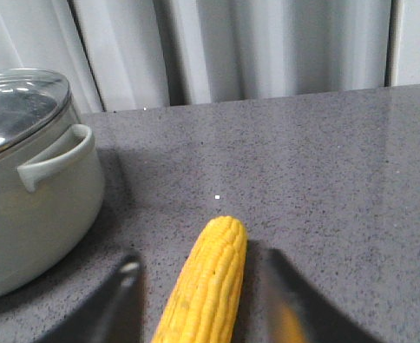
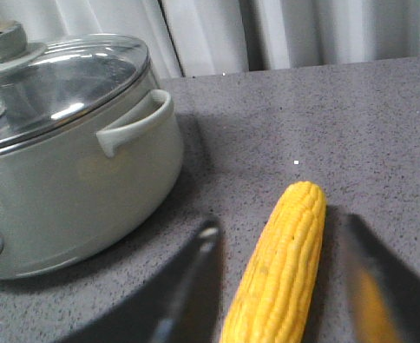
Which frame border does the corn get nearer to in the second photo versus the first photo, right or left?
right

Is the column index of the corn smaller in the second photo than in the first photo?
no

